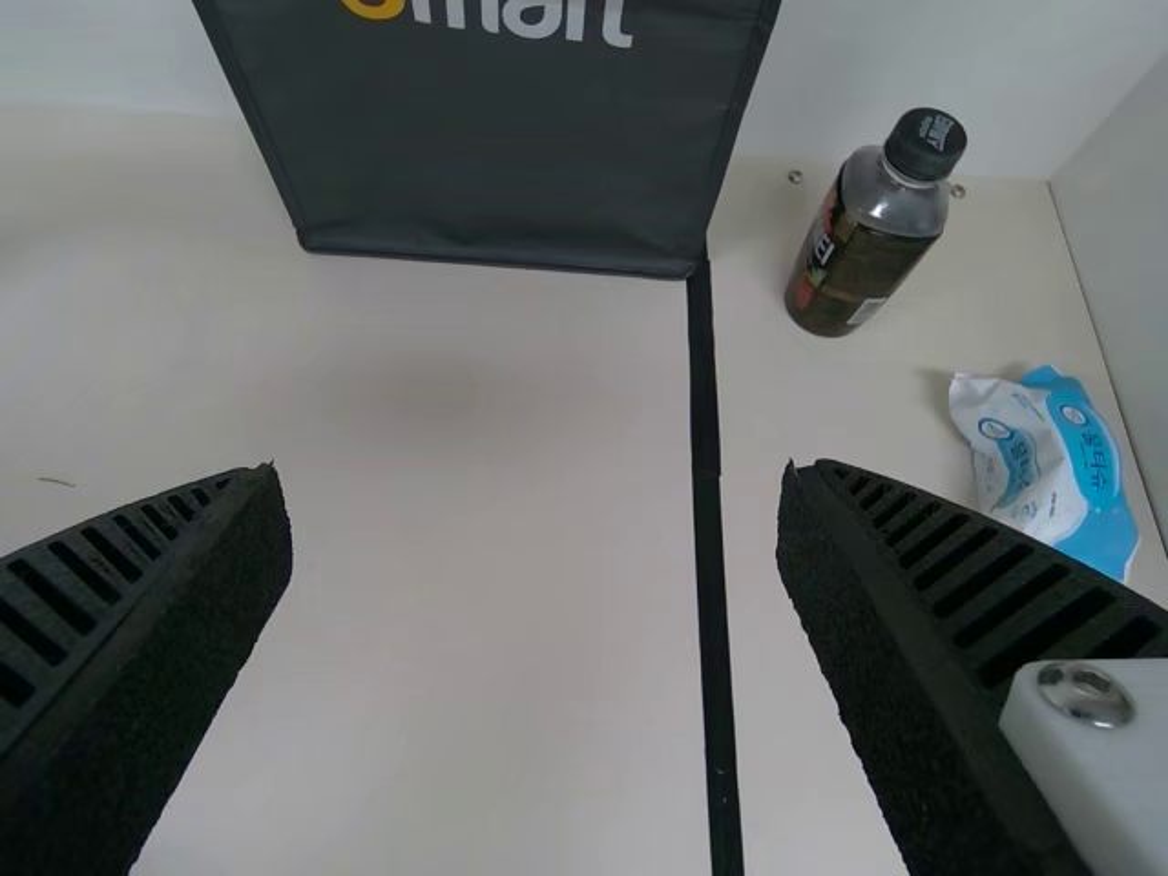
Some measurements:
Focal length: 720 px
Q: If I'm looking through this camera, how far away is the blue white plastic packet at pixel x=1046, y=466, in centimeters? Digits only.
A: 42.7
